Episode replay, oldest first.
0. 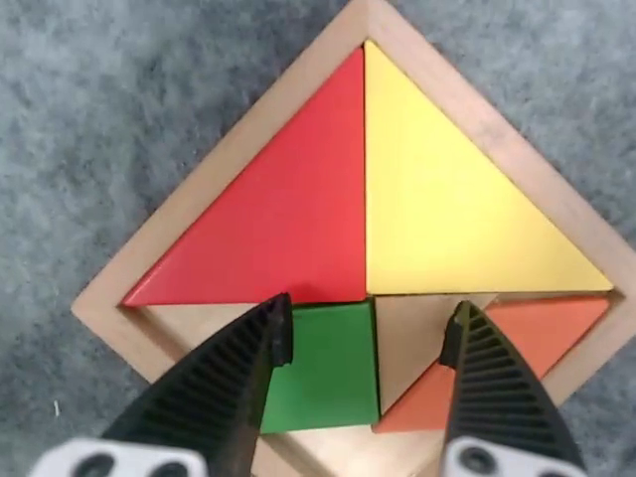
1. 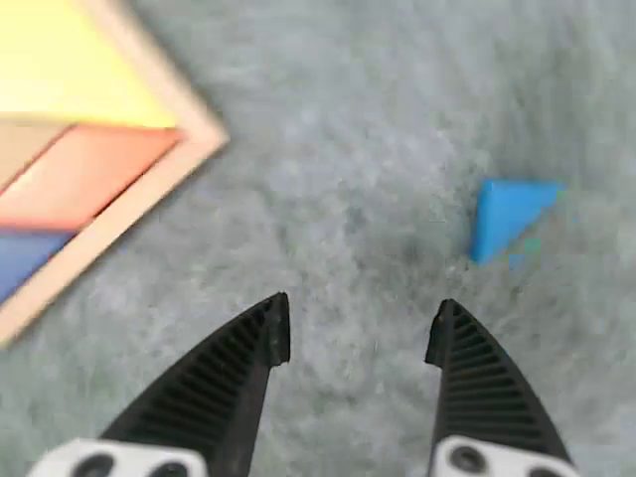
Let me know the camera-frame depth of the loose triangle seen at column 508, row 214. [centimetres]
About 18.5 cm
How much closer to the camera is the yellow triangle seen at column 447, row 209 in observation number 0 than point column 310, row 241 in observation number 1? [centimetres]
5.8 cm
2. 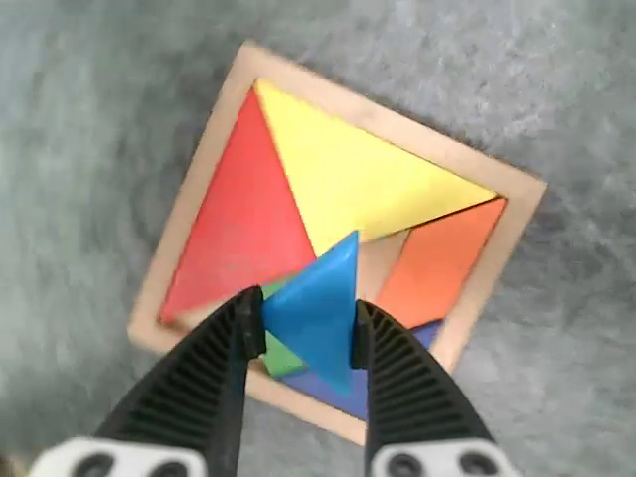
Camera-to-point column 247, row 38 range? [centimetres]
About 17.3 cm
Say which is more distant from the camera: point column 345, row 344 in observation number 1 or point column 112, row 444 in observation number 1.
Point column 345, row 344 in observation number 1
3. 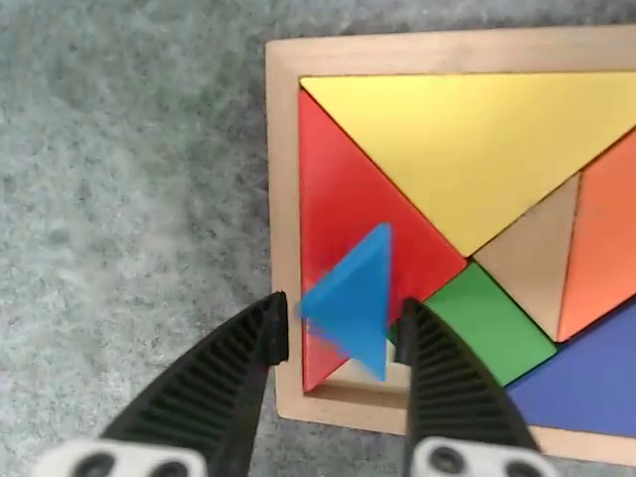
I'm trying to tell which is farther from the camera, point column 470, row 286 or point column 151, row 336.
Point column 151, row 336
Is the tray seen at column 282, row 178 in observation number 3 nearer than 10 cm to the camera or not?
Nope
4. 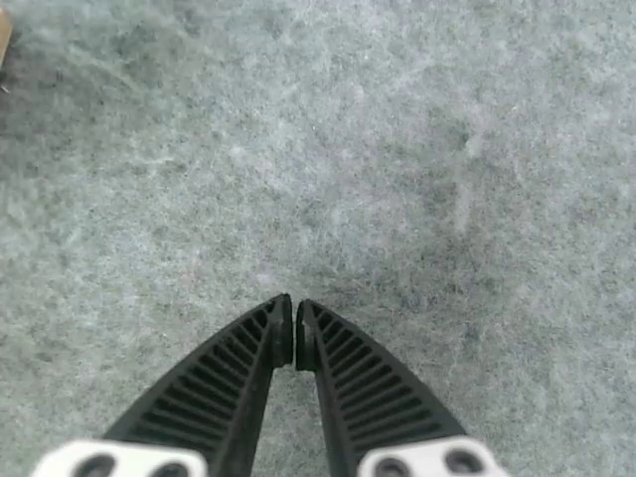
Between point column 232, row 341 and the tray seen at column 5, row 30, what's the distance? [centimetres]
About 13.5 cm
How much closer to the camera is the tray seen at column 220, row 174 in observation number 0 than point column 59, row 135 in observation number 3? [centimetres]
3.7 cm
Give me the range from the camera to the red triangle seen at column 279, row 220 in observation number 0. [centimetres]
About 12.7 cm
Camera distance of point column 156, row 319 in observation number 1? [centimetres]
About 18.2 cm
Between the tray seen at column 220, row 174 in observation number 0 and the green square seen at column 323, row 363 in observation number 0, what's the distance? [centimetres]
About 6.1 cm
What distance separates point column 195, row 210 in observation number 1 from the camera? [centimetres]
About 17.4 cm
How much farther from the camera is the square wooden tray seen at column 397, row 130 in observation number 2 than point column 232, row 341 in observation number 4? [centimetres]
5.5 cm
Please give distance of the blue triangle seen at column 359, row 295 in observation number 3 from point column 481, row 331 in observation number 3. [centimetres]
About 3.9 cm
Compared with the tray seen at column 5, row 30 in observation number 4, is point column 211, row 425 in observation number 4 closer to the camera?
Yep
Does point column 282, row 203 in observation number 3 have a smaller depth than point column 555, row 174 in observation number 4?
Yep
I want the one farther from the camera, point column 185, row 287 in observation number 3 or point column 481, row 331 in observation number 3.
Point column 185, row 287 in observation number 3
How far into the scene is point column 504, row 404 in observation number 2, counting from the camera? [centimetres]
About 18.2 cm
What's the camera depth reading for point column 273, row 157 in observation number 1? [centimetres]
About 17.3 cm
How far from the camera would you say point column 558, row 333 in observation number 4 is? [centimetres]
About 17.9 cm
